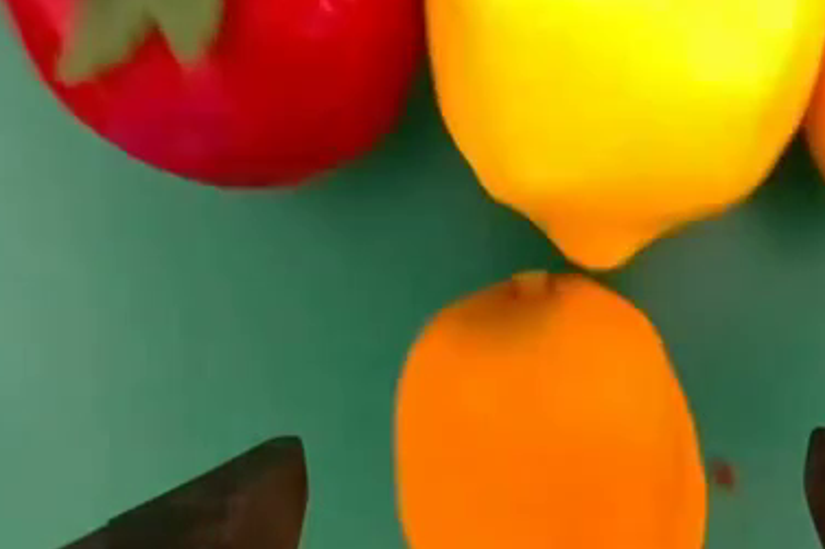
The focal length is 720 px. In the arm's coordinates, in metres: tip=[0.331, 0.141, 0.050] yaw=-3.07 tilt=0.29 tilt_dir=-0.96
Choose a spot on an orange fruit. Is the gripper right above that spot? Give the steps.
Orange fruit: pixel (548, 480)
Where the gripper would land: (548, 457)
Offset right in the picture ≈ 0.001 m
Offset up in the picture ≈ -0.004 m
Picture right, in the arm's axes = (cos(yaw), sin(yaw)) = (cos(-3.07), sin(-3.07)) = (-0.997, -0.072)
Picture up, in the arm's axes = (-sin(yaw), cos(yaw)) = (0.072, -0.997)
Move = offset right × picture right + offset up × picture up = 0.001 × (-0.997, -0.072) + (-0.004) × (0.072, -0.997) = (-0.001, 0.004) m
Goal = tip + move = (0.331, 0.141) + (-0.001, 0.004) = (0.330, 0.145) m
Length of the move = √((-0.001)² + 0.004²) = 0.004 m
Lined up (within 0.02 m)? 0.004 < 0.02, so yes
